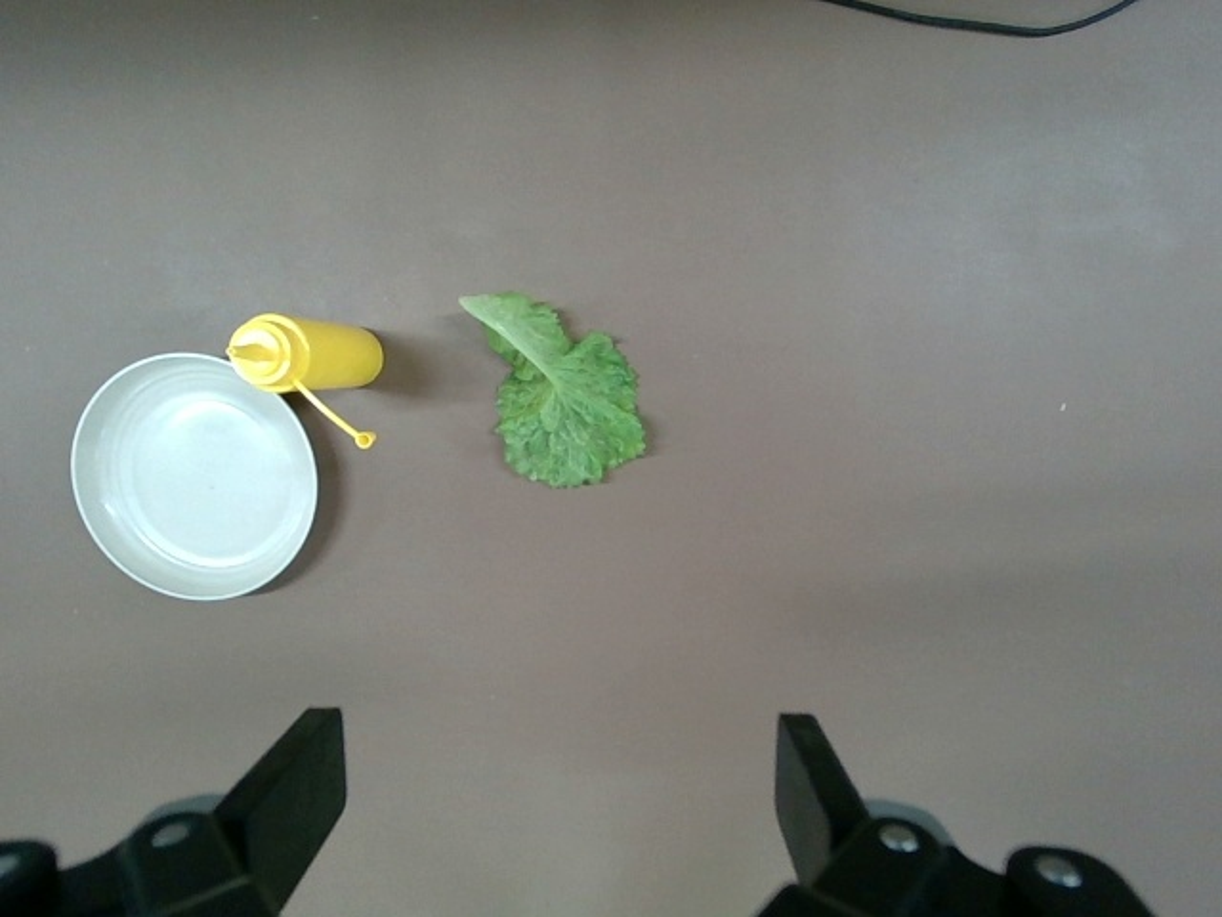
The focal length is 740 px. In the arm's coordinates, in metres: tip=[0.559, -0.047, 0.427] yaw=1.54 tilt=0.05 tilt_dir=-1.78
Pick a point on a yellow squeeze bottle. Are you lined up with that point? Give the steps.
Yellow squeeze bottle: pixel (316, 354)
Spot straight below the gripper: (625, 479)
Offset right in the image ≈ -0.190 m
Offset up in the image ≈ 0.097 m
Image right, in the arm's axes = (cos(yaw), sin(yaw)) = (cos(1.54), sin(1.54)) = (0.031, 1.000)
Image up, in the arm's axes = (-sin(yaw), cos(yaw)) = (-1.000, 0.031)
Move = offset right × image right + offset up × image up = -0.190 × (0.031, 1.000) + 0.097 × (-1.000, 0.031) = (-0.103, -0.187) m
Target = tip + move = (0.559, -0.047) + (-0.103, -0.187) = (0.456, -0.234) m
Distance to move = √((-0.103)² + (-0.187)²) = 0.213 m
Lined up (within 0.02 m)? 0.213 ≥ 0.02, so no
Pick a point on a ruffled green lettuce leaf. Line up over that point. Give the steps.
Ruffled green lettuce leaf: pixel (564, 392)
Spot straight below the gripper: (625, 479)
Offset right in the image ≈ -0.045 m
Offset up in the image ≈ 0.070 m
Image right, in the arm's axes = (cos(yaw), sin(yaw)) = (cos(1.54), sin(1.54)) = (0.031, 1.000)
Image up, in the arm's axes = (-sin(yaw), cos(yaw)) = (-1.000, 0.031)
Move = offset right × image right + offset up × image up = -0.045 × (0.031, 1.000) + 0.070 × (-1.000, 0.031) = (-0.071, -0.043) m
Target = tip + move = (0.559, -0.047) + (-0.071, -0.043) = (0.488, -0.090) m
Distance to move = √((-0.071)² + (-0.043)²) = 0.083 m
Already lined up (within 0.02 m)? 0.083 ≥ 0.02, so no
